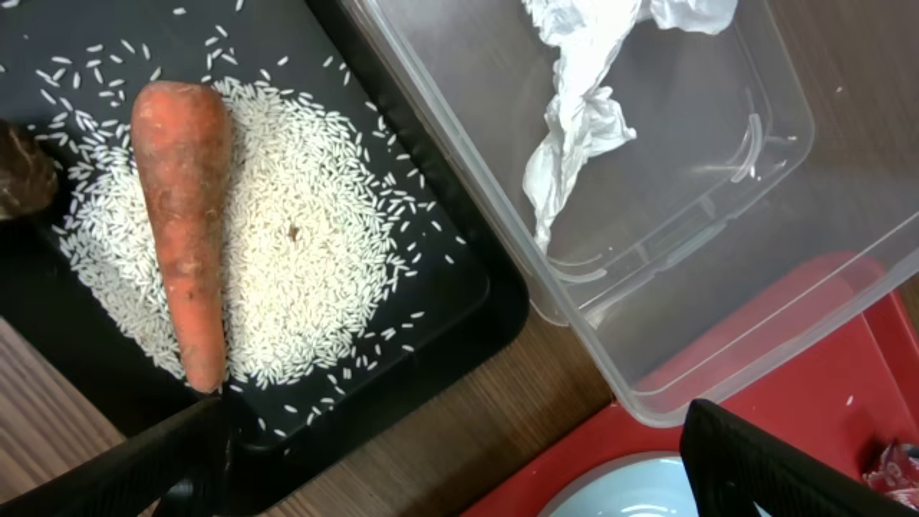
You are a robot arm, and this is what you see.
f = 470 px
What about the white tissue near (585,26), within 23 centimeters of the jaw tips? Yep
How far to the side of the end effector does the black tray near (49,306) lie? I need it in centimeters. Reply in plain English. The sideways correction needed to align the end effector with the black tray near (49,306) is 19.2 centimeters left.
tcp to the black tray near (49,306) along the approach axis, how far
I need it in centimeters. Reply in plain English. The axial distance from the jaws to the black tray near (49,306) is 11.3 centimeters.
You're looking through the wrist camera. How would you move to aim straight at the carrot near (180,119)? I need it in centimeters. Reply in plain English. In the wrist camera view, aligning the jaws with the carrot near (180,119) takes a move of 11.1 centimeters left and 4.1 centimeters up.
distance left right from fingers to the red serving tray near (859,366)? I need it in centimeters. Reply in plain English. The sideways correction needed to align the end effector with the red serving tray near (859,366) is 26.5 centimeters right.
